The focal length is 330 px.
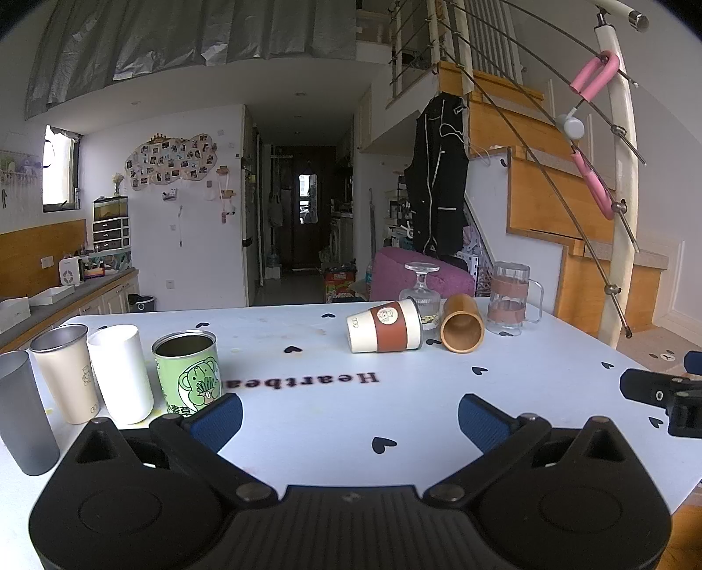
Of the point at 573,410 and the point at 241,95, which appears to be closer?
the point at 573,410

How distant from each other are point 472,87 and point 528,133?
10.30 inches

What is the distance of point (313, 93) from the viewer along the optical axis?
2115 mm

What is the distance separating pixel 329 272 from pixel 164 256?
5.085 feet

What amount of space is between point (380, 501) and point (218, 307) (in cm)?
295.4

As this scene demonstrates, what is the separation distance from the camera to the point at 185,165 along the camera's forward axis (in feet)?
7.54

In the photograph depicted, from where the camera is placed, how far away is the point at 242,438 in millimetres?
287

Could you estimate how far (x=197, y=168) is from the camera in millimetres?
2332

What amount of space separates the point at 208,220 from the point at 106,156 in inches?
49.86

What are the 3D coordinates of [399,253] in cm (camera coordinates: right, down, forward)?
(21.2, -28.8, 140.3)

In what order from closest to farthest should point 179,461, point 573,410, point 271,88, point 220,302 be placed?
point 179,461 → point 573,410 → point 271,88 → point 220,302

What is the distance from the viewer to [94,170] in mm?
2069

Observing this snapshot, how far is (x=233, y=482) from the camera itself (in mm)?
61

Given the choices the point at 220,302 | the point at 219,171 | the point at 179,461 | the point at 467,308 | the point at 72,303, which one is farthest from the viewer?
the point at 220,302

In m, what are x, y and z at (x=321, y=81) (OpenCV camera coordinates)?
(-0.203, -1.685, 1.858)

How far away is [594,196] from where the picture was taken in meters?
0.50

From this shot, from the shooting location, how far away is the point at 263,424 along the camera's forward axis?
1.013 feet

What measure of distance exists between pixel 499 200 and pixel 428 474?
81.4 centimetres

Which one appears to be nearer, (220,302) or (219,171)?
(219,171)

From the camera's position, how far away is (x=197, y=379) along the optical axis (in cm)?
29.0

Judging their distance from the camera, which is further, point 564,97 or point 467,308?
point 564,97

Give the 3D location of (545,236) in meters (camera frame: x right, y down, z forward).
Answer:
(0.455, -0.194, 0.649)

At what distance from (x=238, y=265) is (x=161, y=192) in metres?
0.98
